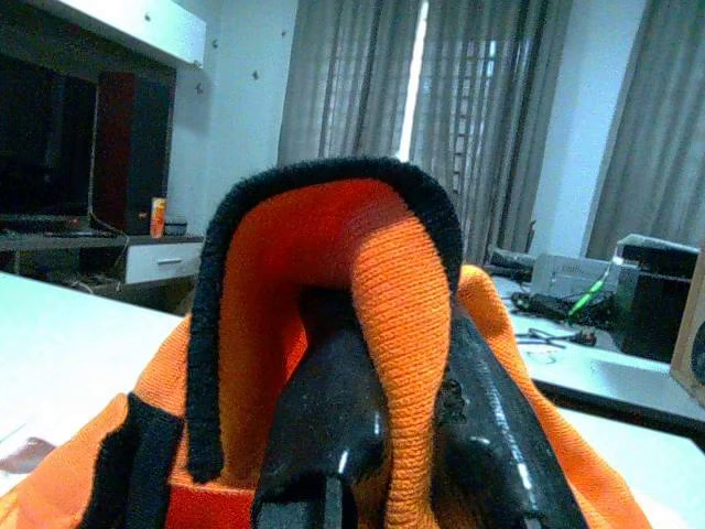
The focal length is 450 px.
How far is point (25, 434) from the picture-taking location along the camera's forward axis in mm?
383

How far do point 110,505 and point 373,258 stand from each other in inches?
2.55

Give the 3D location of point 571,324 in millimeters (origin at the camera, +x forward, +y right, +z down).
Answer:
(1042, 516, 149)

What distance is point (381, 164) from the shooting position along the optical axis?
0.062 metres

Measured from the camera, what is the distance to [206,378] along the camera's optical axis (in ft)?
0.236

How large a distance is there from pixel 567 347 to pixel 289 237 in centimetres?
96.1

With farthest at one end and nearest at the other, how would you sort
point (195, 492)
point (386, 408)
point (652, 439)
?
point (652, 439) > point (195, 492) > point (386, 408)

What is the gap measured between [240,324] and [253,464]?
0.028 m

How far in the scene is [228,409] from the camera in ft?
0.250

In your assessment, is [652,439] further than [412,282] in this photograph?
Yes

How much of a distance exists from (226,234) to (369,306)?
0.079 feet

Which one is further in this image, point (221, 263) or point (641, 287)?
point (641, 287)

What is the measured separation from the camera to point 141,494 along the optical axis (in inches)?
3.11

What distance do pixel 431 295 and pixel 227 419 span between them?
0.137 feet

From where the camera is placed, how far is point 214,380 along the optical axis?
73 mm

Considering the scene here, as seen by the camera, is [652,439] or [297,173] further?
[652,439]

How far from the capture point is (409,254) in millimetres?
64

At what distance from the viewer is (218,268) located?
0.221 ft

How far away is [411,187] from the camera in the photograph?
0.063m

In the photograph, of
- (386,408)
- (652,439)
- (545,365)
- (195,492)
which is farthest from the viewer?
(545,365)

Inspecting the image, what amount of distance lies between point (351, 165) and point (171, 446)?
2.26 inches

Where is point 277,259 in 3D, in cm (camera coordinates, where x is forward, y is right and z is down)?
(7.6, -1.3, 0.0)

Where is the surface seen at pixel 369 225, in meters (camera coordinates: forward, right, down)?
(0.065, 0.003, -0.005)
